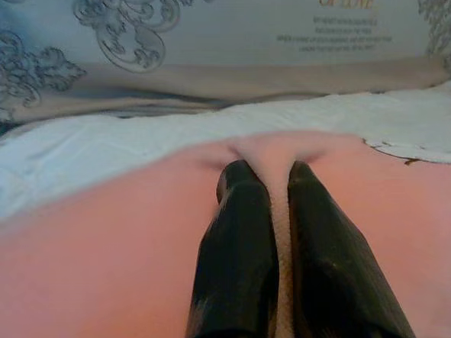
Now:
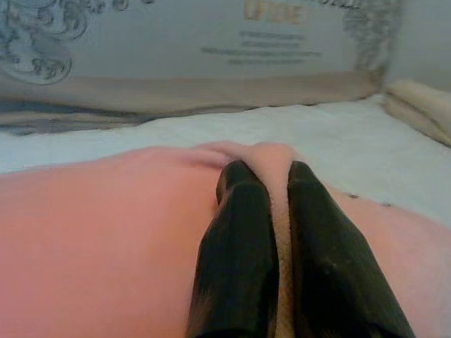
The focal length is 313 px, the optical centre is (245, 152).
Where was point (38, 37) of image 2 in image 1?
[140, 30]
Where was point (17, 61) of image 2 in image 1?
[123, 52]
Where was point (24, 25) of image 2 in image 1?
[130, 19]
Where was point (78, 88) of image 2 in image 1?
[169, 75]
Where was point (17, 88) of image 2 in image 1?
[122, 77]
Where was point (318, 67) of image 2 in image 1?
[389, 53]
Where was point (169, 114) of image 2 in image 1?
[246, 100]
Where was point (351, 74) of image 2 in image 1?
[423, 59]
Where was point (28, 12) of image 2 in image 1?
[134, 7]
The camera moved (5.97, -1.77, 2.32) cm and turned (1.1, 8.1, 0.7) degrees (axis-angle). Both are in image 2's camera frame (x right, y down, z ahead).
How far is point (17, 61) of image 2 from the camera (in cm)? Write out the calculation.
In image 1: (123, 52)
Lens distortion: small
Without the rotation = (123, 52) rotated by (-1.1, -8.1, -0.7) degrees = (68, 54)
Disparity in x = 68 - 17 = 51 px
Pixels from centre = 68 - 245 = -177 px
Depth = (focal length × move right - pixels from centre × move ahead) / disparity = (313 × 5.97 - (-177) × 2.32) / 51 = (1868.61 - (-410.64)) / 51 = 2279.25 / 51 = 44.7 cm
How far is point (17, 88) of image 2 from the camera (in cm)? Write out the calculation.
In image 1: (122, 77)
Lens distortion: small
Without the rotation = (122, 77) rotated by (-1.1, -8.1, -0.7) degrees = (67, 80)
Disparity in x = 67 - 17 = 50 px
Pixels from centre = 67 - 245 = -178 px
Depth = (focal length × move right - pixels from centre × move ahead) / disparity = (313 × 5.97 - (-178) × 2.32) / 50 = (1868.61 - (-412.96)) / 50 = 2281.57 / 50 = 45.6 cm
